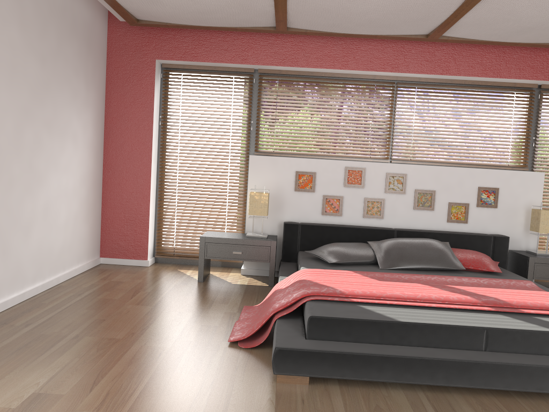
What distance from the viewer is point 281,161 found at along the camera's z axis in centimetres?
471

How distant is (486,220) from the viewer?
4699 mm

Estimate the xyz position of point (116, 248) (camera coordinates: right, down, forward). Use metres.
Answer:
(-1.64, 0.44, 4.91)

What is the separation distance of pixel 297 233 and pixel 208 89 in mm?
1783

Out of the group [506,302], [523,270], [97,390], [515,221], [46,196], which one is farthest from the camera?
[515,221]

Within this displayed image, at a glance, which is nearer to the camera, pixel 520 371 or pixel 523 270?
pixel 520 371

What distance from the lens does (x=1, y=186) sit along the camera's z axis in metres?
3.15

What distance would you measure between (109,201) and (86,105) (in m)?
1.02

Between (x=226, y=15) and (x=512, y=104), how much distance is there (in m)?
3.08

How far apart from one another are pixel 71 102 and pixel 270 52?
1.94 m

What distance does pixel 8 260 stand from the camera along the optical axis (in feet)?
10.7

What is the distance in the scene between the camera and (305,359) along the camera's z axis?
2.33 metres

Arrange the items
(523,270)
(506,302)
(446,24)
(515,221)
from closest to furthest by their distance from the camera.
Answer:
(506,302) < (446,24) < (523,270) < (515,221)

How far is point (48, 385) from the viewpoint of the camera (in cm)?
220

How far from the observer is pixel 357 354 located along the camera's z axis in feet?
7.63

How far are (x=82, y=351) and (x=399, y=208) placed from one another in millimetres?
3197

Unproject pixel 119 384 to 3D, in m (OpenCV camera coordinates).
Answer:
(-0.73, 0.84, 2.25)

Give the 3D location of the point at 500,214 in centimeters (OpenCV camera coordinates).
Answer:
(223, 9, 469)

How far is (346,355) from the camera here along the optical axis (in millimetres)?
2327

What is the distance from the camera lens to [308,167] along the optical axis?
15.4 feet

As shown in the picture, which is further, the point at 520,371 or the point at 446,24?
the point at 446,24

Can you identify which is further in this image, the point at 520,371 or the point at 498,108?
the point at 498,108

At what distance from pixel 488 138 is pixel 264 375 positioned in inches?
148
